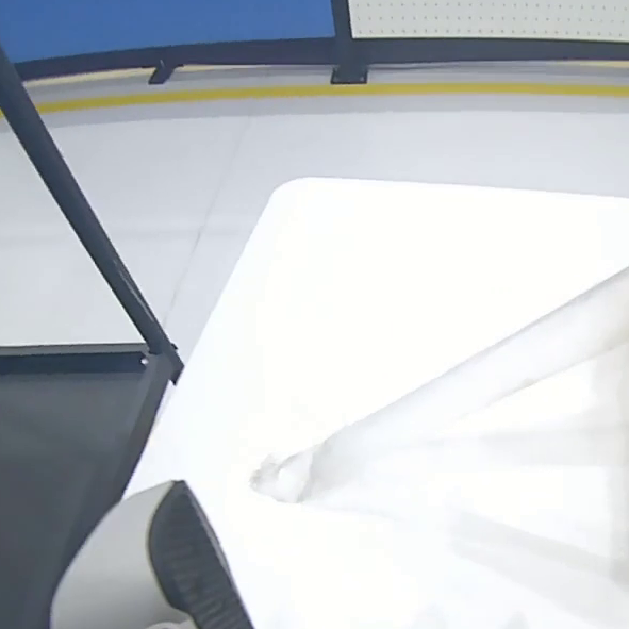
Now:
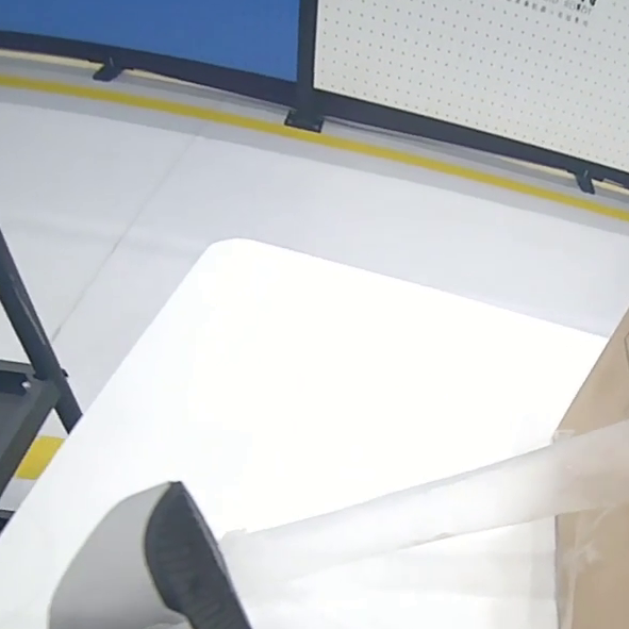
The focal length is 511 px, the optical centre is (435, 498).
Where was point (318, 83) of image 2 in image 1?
[357, 32]
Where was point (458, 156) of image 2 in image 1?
[510, 72]
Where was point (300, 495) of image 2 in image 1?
[389, 397]
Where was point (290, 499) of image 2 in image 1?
[380, 402]
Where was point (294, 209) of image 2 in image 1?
[352, 165]
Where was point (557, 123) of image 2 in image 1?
[613, 11]
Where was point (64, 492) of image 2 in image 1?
[186, 420]
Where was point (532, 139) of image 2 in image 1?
[588, 34]
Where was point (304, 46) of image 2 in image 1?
out of view
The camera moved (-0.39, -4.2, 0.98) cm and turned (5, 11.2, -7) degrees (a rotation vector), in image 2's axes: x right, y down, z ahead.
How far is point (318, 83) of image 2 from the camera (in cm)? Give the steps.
In image 1: (357, 32)
Lens distortion: too large to triangulate
Depth by eye ≈ 184.8 cm
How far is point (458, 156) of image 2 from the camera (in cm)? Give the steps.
In image 1: (510, 72)
Lens distortion: too large to triangulate
Depth by eye ≈ 202.8 cm
